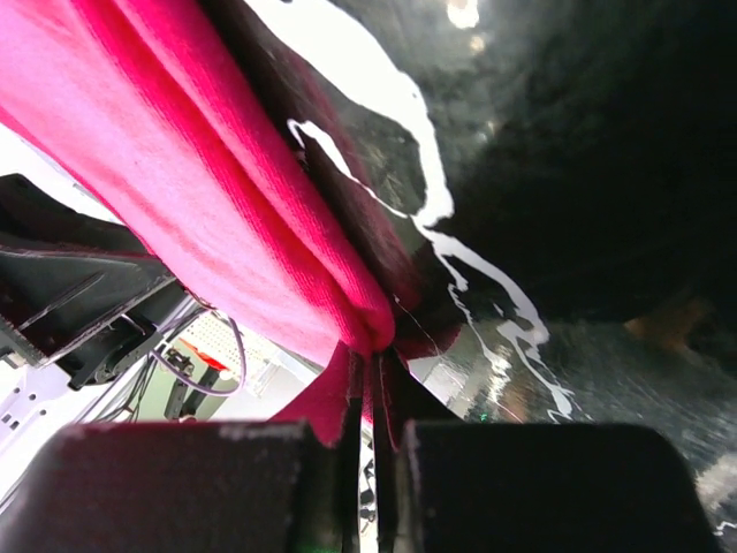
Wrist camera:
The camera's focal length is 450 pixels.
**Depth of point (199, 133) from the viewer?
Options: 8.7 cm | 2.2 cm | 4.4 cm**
8.7 cm

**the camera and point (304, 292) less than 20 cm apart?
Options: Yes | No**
Yes

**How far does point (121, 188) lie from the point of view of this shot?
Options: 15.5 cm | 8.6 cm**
15.5 cm

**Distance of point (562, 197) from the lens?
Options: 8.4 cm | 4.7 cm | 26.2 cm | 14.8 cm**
4.7 cm

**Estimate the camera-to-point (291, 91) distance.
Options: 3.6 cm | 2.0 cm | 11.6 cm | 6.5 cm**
6.5 cm

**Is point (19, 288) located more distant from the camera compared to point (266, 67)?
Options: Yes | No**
Yes

